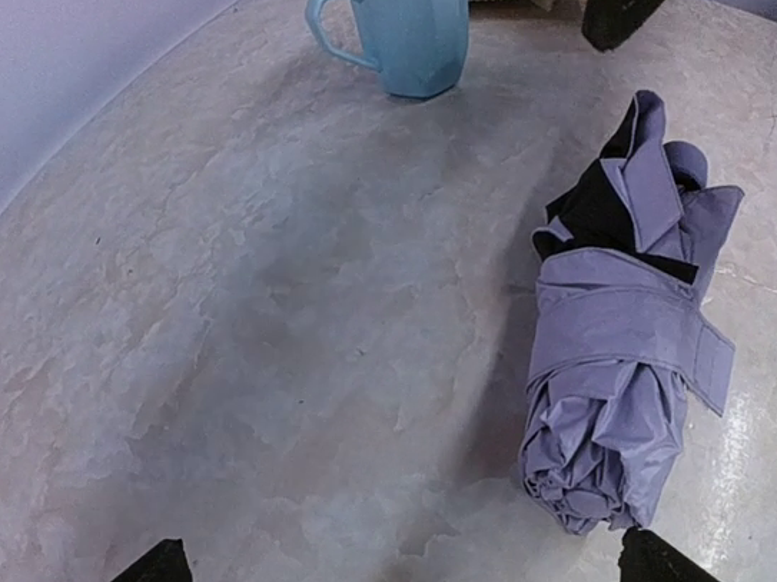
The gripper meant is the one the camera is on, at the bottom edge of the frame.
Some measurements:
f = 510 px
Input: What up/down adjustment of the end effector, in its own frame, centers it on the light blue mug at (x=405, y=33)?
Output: You'd move 125 mm up.
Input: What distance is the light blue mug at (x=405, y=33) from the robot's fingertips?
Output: That's about 308 mm.
